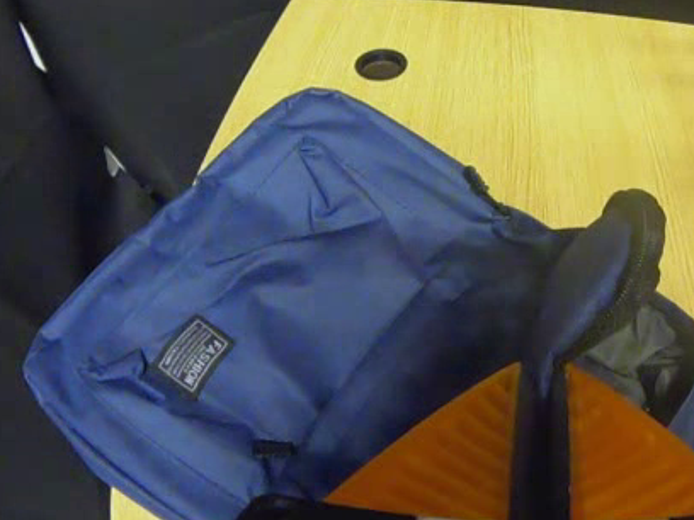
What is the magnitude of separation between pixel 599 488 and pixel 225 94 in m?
0.761

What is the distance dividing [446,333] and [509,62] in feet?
1.311

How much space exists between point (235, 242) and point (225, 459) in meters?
0.150

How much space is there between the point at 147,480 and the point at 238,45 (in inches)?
24.67

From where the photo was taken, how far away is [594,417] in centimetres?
11.4

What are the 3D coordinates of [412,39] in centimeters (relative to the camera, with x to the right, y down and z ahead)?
(6.7, -29.4, 59.5)

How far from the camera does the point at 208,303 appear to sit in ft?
1.072

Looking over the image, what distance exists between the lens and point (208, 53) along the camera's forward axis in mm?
696

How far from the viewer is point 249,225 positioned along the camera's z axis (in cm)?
34.9

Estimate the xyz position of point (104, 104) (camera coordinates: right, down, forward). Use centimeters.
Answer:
(-36.6, -22.2, 70.5)

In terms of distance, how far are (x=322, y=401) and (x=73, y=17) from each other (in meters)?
0.613

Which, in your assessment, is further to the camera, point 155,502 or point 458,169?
point 458,169

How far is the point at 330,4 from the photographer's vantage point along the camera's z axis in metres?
0.658

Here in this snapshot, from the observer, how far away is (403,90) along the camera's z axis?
548mm

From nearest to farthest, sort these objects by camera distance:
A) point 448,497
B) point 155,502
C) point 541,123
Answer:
point 448,497 → point 155,502 → point 541,123

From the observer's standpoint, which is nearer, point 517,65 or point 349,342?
point 349,342

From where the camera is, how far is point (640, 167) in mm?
447

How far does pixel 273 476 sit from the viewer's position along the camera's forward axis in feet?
0.963

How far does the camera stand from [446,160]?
37.0 centimetres

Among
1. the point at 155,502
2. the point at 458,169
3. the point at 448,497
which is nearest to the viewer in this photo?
the point at 448,497

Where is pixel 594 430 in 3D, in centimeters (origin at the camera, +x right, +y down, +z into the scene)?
(5.1, 4.6, 10.9)

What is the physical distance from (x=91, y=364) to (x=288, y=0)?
1.932 feet

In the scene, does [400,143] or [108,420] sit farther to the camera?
[400,143]
